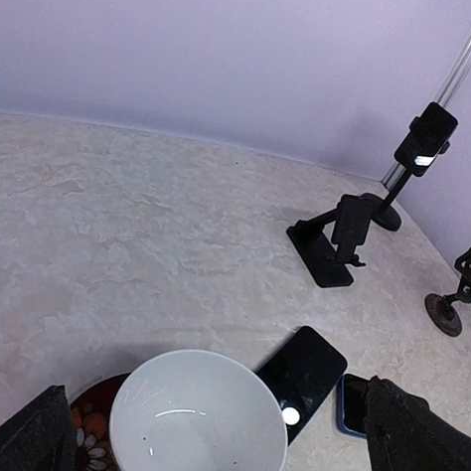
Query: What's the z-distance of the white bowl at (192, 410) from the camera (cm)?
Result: 24.1
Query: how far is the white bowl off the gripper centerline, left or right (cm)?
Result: 1.8 to the left
